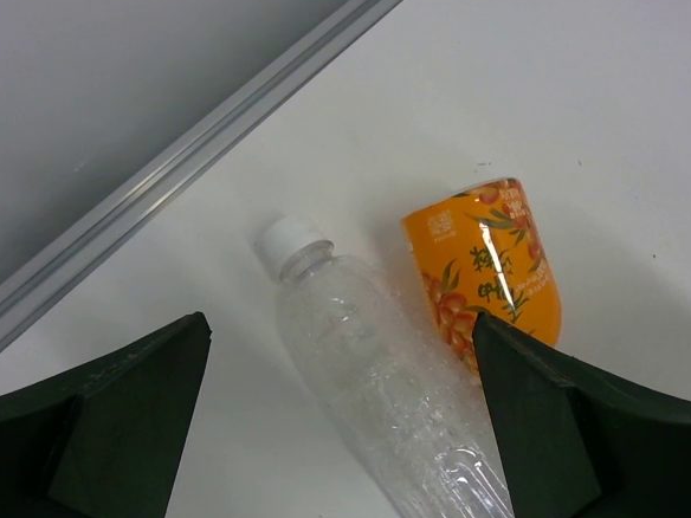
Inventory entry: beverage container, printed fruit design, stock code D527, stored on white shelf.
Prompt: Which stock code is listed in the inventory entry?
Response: The stock code listed is D527.

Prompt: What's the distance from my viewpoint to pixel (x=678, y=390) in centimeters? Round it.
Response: 25 centimetres

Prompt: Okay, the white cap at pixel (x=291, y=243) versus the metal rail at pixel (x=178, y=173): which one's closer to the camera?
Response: the white cap

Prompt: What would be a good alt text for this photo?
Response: A clear plastic bottle and an orange can lie on a white surface in front of a gripper.

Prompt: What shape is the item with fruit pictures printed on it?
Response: It is a cylinder.

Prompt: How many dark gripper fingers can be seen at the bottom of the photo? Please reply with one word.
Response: Two

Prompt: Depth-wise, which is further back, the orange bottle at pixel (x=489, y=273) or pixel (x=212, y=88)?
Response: pixel (x=212, y=88)

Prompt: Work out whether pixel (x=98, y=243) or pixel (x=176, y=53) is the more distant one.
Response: pixel (x=176, y=53)

